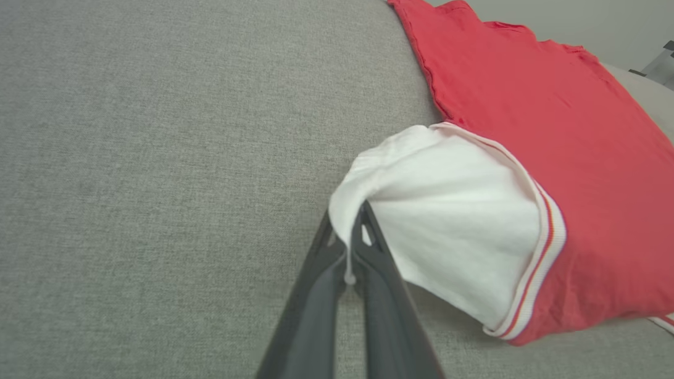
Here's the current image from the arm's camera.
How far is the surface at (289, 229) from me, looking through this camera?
About 167 millimeters.
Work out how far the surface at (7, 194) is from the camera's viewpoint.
About 141 millimeters.
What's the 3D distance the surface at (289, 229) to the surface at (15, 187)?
About 139 millimeters.
